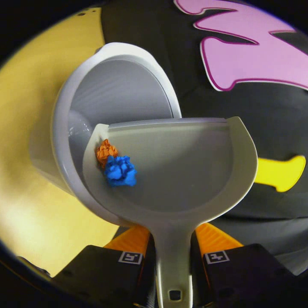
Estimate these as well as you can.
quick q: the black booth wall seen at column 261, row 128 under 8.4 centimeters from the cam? No.
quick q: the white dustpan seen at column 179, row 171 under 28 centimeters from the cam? Yes.
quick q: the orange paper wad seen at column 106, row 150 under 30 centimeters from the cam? Yes.
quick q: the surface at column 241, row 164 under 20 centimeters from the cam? Yes.
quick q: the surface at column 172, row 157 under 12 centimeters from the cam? No.
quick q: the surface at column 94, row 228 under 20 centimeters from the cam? No.
